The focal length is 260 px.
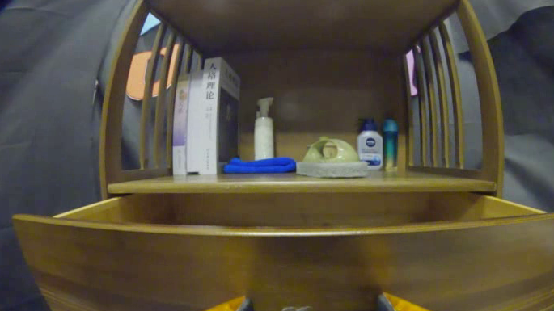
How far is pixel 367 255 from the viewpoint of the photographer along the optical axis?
0.125 metres

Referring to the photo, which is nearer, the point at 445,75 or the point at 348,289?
the point at 348,289

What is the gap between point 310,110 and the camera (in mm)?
643

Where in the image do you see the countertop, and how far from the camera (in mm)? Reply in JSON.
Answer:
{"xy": [307, 183], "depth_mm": 286}

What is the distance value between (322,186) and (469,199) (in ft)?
0.707

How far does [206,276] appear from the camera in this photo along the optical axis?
13.3 centimetres

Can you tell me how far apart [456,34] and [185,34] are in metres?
1.098

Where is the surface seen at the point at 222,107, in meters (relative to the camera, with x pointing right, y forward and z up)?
(-0.116, 0.538, 0.118)

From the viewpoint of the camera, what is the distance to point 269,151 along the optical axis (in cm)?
59.9

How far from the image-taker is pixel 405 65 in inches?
23.48

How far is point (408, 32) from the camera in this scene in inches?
19.32

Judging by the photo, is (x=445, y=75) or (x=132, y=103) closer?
(x=445, y=75)

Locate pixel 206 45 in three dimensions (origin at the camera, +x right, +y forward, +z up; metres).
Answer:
(-0.195, 0.618, 0.342)

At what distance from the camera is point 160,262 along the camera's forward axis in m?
0.136

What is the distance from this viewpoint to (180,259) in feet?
0.443

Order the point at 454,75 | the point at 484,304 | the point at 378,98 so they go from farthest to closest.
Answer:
1. the point at 378,98
2. the point at 454,75
3. the point at 484,304

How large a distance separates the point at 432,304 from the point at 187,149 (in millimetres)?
498

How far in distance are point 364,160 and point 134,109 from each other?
104.9 cm
